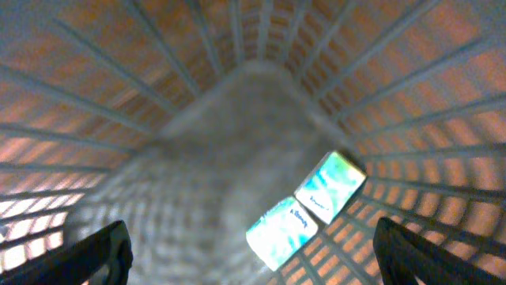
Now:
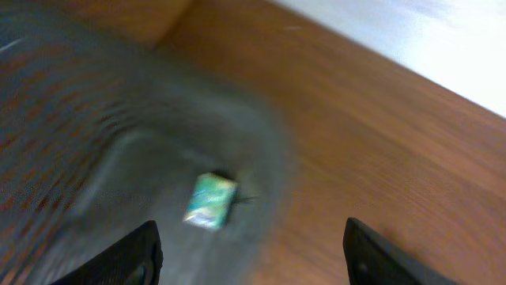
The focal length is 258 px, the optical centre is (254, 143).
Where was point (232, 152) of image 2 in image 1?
[360, 135]
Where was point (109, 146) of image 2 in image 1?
[230, 70]
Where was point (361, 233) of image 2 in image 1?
on the gripper
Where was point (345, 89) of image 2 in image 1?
out of view
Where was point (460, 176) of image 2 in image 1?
out of view
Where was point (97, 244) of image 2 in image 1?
[178, 179]
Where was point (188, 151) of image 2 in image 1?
[317, 114]
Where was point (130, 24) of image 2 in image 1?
out of view
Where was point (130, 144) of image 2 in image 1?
[252, 76]
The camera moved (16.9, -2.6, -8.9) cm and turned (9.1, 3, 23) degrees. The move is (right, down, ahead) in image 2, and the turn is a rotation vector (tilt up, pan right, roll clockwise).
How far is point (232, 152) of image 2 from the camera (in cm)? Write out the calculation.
Same point in image 1: (360, 135)
Lens distortion: small
Corrected for the turn = (360, 135) rotated by (-9.1, -3, -23) degrees = (341, 137)
Shift in x = 341 - 232 = 109 px
Pixels from centre = 341 - 254 = 87 px
Depth = (focal length * move right - pixels from centre * move ahead) / shift = (258 * 16.9 - 87 * (-8.9)) / 109 = (4360.2 - (-774.3)) / 109 = 5134.5 / 109 = 47.1 cm
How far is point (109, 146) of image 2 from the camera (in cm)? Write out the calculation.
Same point in image 1: (230, 70)
Lens distortion: small
Corrected for the turn = (230, 70) rotated by (-9.1, -3, -23) degrees = (199, 129)
Shift in x = 199 - 109 = 90 px
Pixels from centre = 199 - 254 = -55 px
Depth = (focal length * move right - pixels from centre * move ahead) / shift = (258 * 16.9 - (-55) * (-8.9)) / 90 = (4360.2 - 489.5) / 90 = 3870.7 / 90 = 43.0 cm
